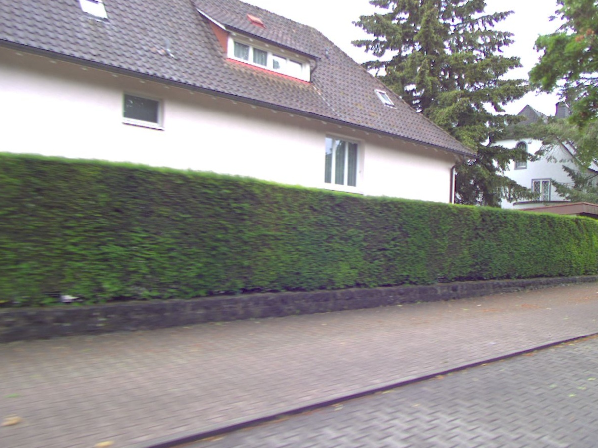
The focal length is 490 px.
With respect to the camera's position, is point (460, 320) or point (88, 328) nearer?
point (88, 328)

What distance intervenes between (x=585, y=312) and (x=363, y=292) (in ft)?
14.0

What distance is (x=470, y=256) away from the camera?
454 inches

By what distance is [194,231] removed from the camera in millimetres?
7415

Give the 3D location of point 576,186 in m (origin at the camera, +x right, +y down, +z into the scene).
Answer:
(15.05, -1.97, 25.89)

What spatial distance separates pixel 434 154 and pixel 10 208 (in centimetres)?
1630

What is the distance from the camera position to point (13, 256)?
608 cm

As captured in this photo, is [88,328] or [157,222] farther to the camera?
[157,222]

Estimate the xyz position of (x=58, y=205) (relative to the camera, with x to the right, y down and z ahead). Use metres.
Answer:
(-2.96, -0.21, 6.37)

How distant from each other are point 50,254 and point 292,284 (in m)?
3.71

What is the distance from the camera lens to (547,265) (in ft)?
45.2

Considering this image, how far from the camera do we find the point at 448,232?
1101 cm

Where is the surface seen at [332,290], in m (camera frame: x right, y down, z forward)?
(0.61, 1.15, 8.77)

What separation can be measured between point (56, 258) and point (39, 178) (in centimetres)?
95

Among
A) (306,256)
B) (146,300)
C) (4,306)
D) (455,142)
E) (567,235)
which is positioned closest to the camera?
(4,306)

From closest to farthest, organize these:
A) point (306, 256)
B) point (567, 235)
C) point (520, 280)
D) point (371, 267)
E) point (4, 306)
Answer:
point (4, 306), point (306, 256), point (371, 267), point (520, 280), point (567, 235)

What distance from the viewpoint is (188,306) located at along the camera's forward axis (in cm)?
718

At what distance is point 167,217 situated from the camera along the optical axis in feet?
23.5

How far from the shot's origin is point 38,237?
624cm

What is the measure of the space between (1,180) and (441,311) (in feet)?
23.0

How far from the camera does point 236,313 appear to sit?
7.63 m

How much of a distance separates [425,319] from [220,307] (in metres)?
3.38

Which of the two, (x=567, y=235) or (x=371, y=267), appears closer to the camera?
(x=371, y=267)
